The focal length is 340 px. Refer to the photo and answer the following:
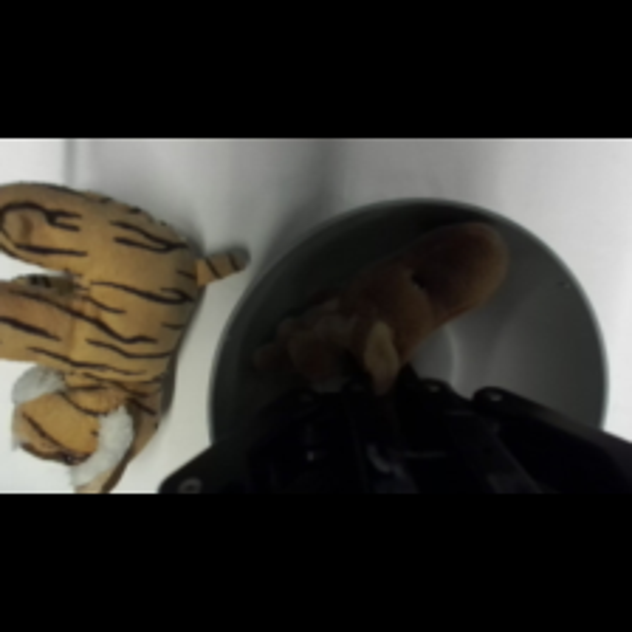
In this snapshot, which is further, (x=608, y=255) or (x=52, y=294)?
(x=608, y=255)

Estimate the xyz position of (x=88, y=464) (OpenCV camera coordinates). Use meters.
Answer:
(-0.107, 0.068, 0.160)

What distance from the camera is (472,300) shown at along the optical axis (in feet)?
0.457

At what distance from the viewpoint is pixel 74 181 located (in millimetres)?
185

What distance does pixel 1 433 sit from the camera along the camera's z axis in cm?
19.4

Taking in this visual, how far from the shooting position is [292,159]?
193 millimetres

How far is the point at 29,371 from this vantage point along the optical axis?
164 mm

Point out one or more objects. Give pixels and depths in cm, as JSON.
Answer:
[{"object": "striped tan plush", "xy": [88, 317], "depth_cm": 14.1}, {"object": "grey bowl", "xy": [557, 331], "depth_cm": 17.3}, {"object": "worktop", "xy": [297, 176], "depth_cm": 19.4}, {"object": "deer", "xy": [387, 303], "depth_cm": 13.3}]

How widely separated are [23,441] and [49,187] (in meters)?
0.117

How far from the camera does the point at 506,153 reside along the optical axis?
0.202 metres

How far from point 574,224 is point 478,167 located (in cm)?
7.0

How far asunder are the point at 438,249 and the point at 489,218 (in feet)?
0.114

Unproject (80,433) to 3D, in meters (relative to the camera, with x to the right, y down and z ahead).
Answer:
(-0.109, 0.052, 0.157)

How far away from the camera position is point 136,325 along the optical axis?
152 mm

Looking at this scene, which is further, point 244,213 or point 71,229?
point 244,213

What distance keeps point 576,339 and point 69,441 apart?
0.246 m

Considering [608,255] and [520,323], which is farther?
[608,255]

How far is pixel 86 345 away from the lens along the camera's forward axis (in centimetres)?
14.4
